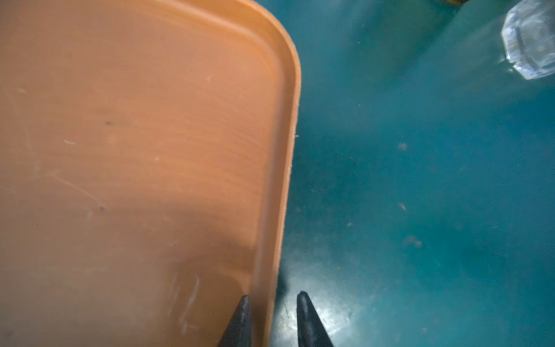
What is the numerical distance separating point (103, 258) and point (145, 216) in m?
0.02

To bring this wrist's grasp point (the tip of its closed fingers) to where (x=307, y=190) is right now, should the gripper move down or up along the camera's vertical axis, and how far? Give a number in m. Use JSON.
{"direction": "up", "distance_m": 0.051}

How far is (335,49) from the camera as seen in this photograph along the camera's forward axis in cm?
13.1

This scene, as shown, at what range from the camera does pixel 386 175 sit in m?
0.13

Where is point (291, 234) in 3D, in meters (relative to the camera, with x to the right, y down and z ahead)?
(0.009, 0.023, 0.106)

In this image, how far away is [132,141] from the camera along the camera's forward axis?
0.09 meters

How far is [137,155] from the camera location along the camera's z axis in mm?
90

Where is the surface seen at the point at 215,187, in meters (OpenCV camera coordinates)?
(-0.029, -0.001, 0.096)

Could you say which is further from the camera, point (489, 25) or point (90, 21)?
point (489, 25)

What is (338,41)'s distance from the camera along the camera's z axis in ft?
0.43

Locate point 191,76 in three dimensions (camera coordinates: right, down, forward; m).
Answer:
(-0.043, -0.055, 0.101)

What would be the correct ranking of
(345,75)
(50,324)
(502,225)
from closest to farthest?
(50,324), (345,75), (502,225)

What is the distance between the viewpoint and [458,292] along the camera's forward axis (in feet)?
0.44

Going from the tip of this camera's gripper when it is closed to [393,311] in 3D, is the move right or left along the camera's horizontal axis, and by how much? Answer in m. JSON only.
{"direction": "right", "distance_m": 0.074}

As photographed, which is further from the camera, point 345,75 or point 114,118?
point 345,75

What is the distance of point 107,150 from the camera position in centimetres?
8.7

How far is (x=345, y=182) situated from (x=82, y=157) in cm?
13.3

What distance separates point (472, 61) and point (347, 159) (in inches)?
6.06

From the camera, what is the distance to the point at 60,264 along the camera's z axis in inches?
3.04

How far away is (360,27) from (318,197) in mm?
120

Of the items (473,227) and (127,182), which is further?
(473,227)

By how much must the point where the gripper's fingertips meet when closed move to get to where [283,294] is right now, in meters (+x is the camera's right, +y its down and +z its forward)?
(0.006, -0.001, 0.006)

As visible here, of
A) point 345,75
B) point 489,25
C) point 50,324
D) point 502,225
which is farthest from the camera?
point 489,25

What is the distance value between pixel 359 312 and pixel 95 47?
18.6cm

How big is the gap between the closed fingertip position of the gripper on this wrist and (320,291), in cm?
2.9

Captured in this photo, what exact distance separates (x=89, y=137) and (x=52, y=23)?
55mm

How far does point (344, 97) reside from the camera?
12.9 cm
